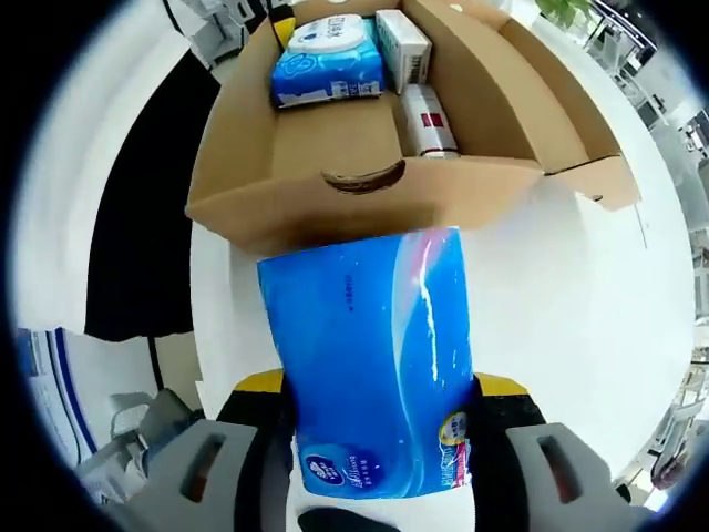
<question>distance camera the soft blue tissue pack at <377, 366>
(Unit: inches) Just the number.</question>
<answer>3.1</answer>
<question>the depth at the box at <298, 144>? (Unit: inches) Just the number.</question>
<answer>6.9</answer>
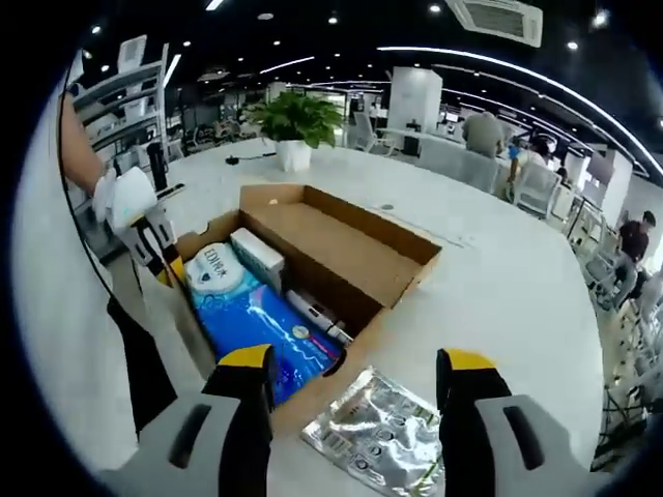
<question>distance camera the shoe box at <342, 249>
(Unit: inches) Just the number.</question>
<answer>12.0</answer>
<question>the depth at the table at <497, 279>? (Unit: inches) Just the number.</question>
<answer>15.1</answer>
